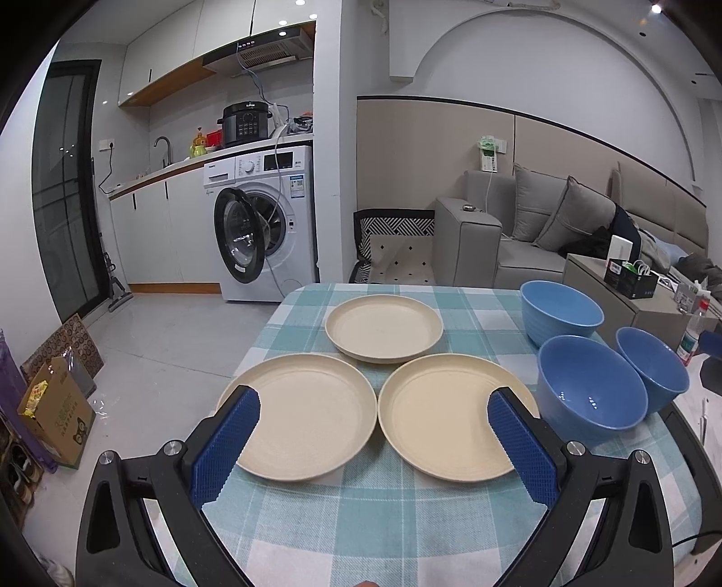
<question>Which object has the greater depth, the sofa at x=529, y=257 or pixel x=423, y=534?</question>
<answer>sofa at x=529, y=257</answer>
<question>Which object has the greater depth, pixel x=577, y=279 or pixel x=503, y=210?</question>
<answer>pixel x=503, y=210</answer>
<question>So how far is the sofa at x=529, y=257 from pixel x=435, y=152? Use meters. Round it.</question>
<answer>0.91</answer>
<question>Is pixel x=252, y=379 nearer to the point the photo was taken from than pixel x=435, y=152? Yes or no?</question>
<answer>yes</answer>
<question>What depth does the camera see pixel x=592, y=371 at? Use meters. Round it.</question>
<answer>0.30</answer>
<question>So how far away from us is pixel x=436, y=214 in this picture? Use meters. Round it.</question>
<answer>1.63</answer>
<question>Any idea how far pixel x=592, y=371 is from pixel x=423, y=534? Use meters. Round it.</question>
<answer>0.31</answer>
